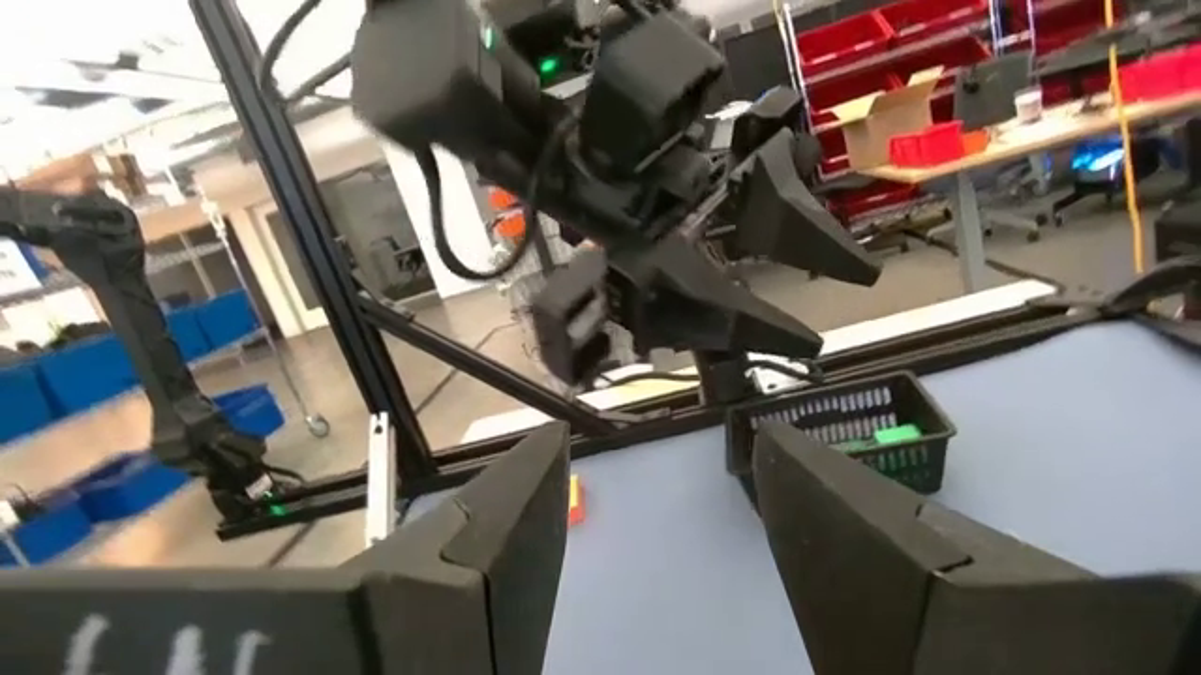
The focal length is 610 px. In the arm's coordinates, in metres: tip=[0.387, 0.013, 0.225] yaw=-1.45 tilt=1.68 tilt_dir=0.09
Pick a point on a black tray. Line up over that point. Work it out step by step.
Black tray: pixel (854, 430)
Spot straight below the gripper: below the picture
Gap right in the picture ≈ 0.138 m
Gap up in the picture ≈ 0.359 m
Picture right, in the arm's axes = (cos(yaw), sin(yaw)) = (cos(-1.45), sin(-1.45)) = (0.121, -0.993)
Picture up, in the arm's axes = (-sin(yaw), cos(yaw)) = (0.993, 0.121)
Move = gap right · picture right + gap up · picture up = 0.138 · (0.121, -0.993) + 0.359 · (0.993, 0.121) = (0.373, -0.094) m
Goal = tip + move = (0.387, 0.013) + (0.373, -0.094) = (0.760, -0.081) m
Length of the move = √(0.373² + (-0.094)²) = 0.385 m
Lined up before the move (within 0.02 m)? 0.385 ≥ 0.02, so no
